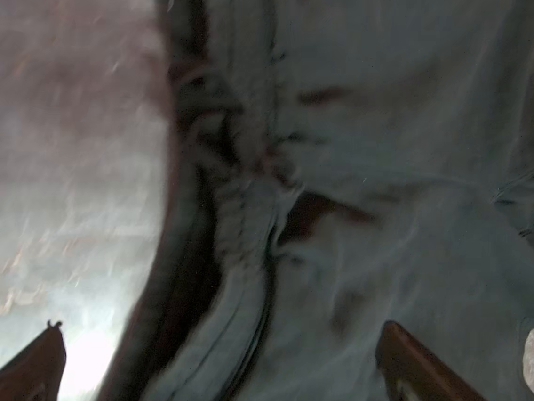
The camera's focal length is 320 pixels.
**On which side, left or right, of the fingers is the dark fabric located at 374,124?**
right

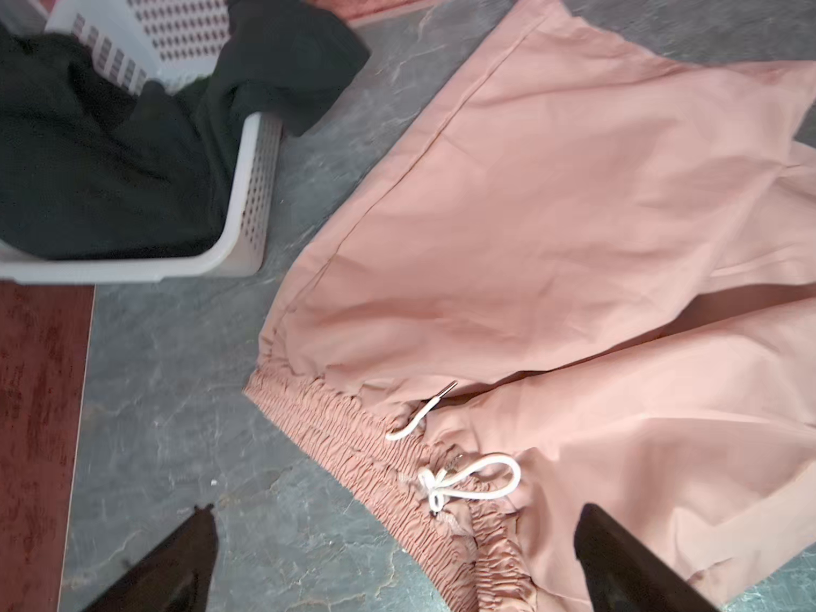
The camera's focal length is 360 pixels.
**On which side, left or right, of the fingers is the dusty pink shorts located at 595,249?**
right

